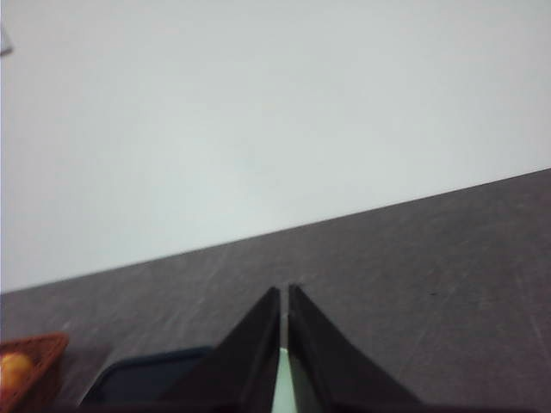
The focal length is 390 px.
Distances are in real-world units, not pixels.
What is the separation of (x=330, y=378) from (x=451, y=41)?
687 millimetres

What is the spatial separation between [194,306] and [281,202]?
26.3cm

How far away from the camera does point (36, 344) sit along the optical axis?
0.526m

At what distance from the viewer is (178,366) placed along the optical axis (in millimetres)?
483

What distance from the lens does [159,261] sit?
82.2 cm

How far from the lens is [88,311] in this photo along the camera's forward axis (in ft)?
2.308

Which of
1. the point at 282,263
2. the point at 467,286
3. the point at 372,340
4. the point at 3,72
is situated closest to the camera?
the point at 372,340

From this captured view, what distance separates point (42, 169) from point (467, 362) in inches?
31.96

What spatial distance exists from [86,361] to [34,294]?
39.6 cm

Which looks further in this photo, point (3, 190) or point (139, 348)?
point (3, 190)

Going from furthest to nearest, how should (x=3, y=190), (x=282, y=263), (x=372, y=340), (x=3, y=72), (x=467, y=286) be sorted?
(x=3, y=190) → (x=3, y=72) → (x=282, y=263) → (x=467, y=286) → (x=372, y=340)

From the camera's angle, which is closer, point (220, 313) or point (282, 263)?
point (220, 313)

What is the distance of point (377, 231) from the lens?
2.178 ft

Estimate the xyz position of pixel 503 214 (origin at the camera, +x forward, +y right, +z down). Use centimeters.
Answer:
(59.5, 33.5, 1.4)

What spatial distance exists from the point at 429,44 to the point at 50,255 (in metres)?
0.870

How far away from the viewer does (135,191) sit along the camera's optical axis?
78.8 centimetres

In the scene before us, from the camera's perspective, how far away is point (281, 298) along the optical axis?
116 mm

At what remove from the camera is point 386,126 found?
27.22 inches

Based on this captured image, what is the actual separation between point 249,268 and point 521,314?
408mm

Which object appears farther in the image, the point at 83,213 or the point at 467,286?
the point at 83,213

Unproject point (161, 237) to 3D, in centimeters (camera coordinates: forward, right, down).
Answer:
(82.2, -25.6, 6.8)

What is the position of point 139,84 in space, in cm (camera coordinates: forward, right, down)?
(70.9, -25.9, -21.9)

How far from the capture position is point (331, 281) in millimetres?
564
